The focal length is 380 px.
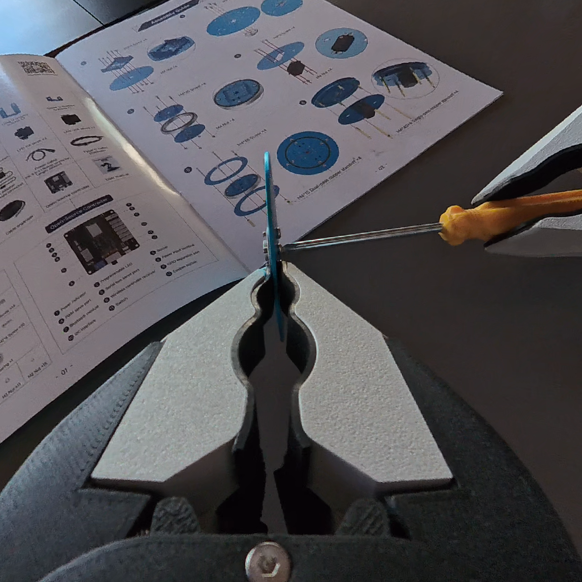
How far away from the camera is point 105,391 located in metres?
0.08

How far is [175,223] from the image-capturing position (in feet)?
0.72

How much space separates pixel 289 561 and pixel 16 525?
43 mm

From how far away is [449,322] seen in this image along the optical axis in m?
0.19

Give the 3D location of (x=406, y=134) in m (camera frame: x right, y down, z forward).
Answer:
(0.074, -0.101, 0.251)

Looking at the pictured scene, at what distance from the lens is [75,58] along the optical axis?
0.32 meters

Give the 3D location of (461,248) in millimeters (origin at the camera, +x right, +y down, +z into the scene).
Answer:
(91, -23, 207)

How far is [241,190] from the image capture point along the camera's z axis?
23.5 cm

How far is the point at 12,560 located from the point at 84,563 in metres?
0.01

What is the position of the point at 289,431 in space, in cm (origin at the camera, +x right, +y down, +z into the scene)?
(-0.1, 6.2, 16.6)

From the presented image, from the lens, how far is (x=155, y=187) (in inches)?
9.30

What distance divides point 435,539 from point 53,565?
56mm

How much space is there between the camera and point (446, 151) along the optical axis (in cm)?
24.2

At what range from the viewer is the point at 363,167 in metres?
0.24

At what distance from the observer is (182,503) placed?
2.31 inches
